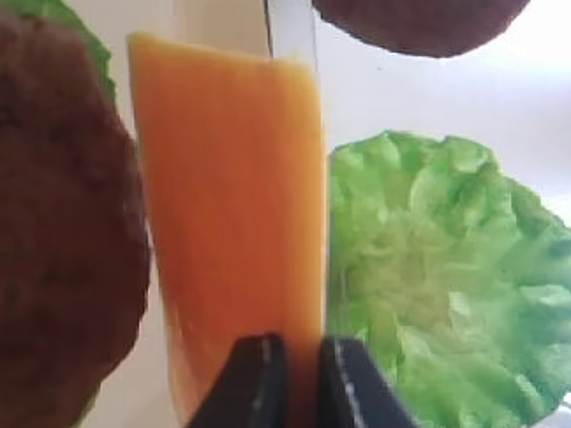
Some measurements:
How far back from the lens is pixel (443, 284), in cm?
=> The distance from the camera to pixel (443, 284) is 31.5 centimetres.
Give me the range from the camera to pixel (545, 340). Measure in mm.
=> Pixel (545, 340) lies at roughly 303 millimetres from the camera.
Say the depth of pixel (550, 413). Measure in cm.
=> In camera coordinates, pixel (550, 413) has a depth of 30.8 centimetres.
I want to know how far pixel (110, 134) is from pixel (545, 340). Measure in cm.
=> The actual distance between pixel (110, 134) and pixel (545, 340) is close to 18.6 centimetres.
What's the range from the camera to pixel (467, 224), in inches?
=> Pixel (467, 224) lies at roughly 12.0 inches from the camera.
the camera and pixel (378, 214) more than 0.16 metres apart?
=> Yes
